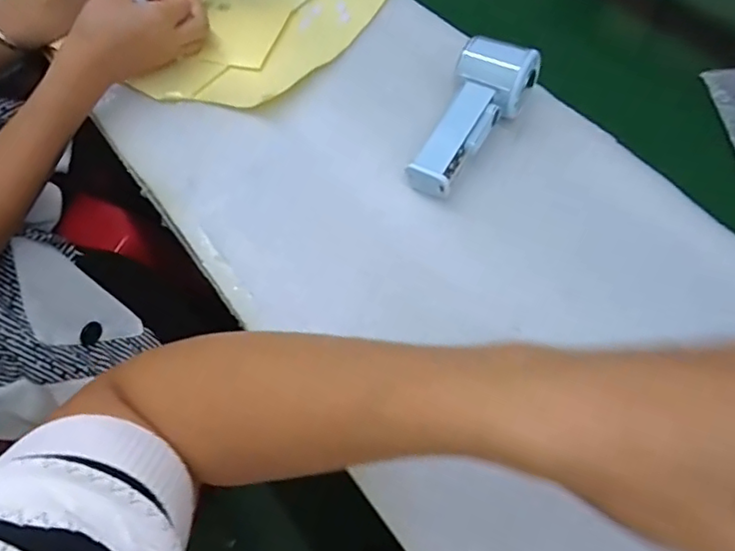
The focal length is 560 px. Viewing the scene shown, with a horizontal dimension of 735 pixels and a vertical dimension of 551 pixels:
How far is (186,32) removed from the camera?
1.761ft

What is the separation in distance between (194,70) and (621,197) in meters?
0.42

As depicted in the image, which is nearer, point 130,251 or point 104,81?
point 104,81

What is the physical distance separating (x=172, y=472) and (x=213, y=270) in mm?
210

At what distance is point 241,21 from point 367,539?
0.53 meters

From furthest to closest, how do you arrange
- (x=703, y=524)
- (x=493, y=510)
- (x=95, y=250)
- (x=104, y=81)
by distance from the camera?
(x=95, y=250)
(x=104, y=81)
(x=493, y=510)
(x=703, y=524)

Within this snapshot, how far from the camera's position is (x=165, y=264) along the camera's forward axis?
0.78 m

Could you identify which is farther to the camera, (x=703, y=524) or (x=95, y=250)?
(x=95, y=250)

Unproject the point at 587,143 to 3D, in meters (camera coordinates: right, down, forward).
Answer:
(0.191, -0.115, 0.483)

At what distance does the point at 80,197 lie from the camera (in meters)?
0.72

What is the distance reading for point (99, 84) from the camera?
1.656 ft

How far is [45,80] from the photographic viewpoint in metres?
0.48

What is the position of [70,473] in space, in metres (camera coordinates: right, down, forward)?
(-0.114, 0.076, 0.213)

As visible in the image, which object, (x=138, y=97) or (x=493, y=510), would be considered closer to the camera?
(x=493, y=510)

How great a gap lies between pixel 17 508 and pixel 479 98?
0.42 metres

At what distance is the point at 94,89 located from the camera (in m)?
0.50

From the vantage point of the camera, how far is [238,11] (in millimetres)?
614

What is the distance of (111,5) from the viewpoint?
50.0 cm

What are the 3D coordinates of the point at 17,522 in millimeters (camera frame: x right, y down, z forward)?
(-120, 84, 190)

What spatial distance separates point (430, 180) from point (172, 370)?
0.851ft

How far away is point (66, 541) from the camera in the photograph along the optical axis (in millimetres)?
190

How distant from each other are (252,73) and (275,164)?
0.424ft

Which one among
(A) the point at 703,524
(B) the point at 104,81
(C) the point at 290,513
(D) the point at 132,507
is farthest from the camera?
(B) the point at 104,81
